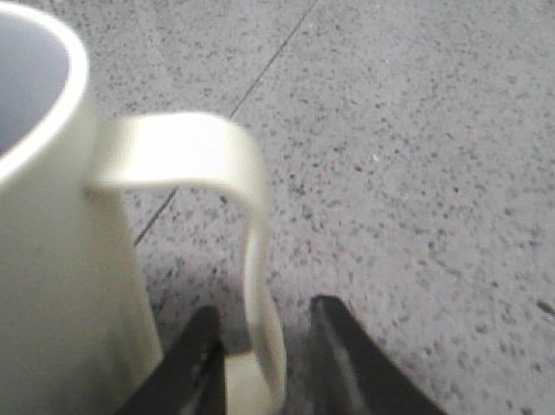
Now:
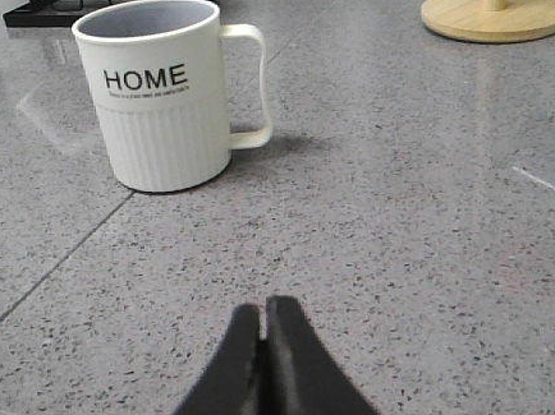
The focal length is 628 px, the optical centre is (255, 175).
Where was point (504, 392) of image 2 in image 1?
out of view
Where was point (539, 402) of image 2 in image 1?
out of view
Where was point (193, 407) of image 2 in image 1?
on the gripper
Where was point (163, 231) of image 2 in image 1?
out of view
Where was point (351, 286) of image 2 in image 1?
out of view
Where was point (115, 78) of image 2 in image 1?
out of view
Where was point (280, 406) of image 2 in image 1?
on the gripper
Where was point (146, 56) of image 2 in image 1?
out of view
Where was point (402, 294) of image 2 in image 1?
out of view
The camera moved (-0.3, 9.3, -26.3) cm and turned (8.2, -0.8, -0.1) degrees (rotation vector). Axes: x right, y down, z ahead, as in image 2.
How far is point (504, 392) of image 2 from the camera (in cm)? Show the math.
Match in image 1: out of view, so can't triangulate
Estimated depth ≈ 23.1 cm
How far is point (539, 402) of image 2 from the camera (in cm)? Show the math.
Match in image 1: out of view, so can't triangulate
Estimated depth ≈ 22.6 cm
